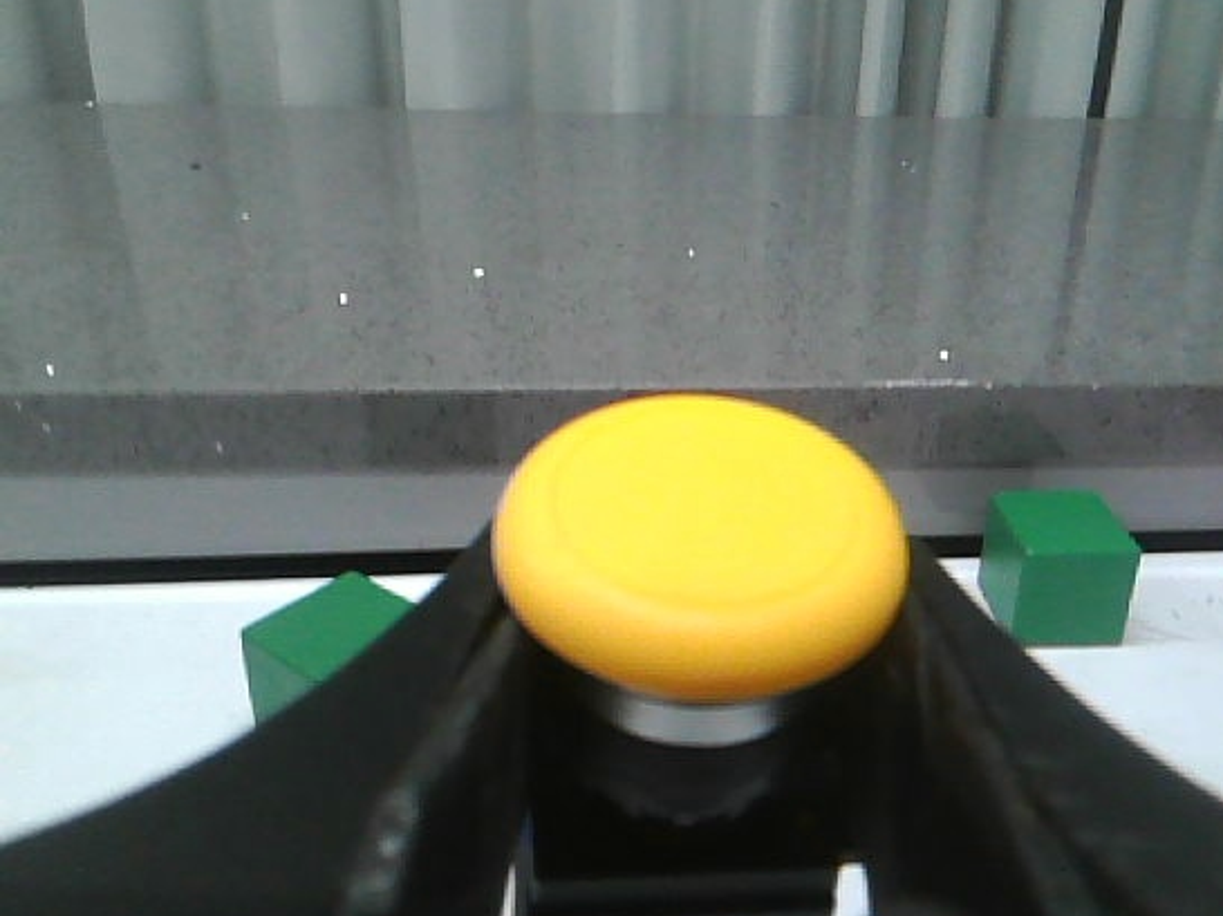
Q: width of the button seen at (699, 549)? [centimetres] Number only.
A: 3.9
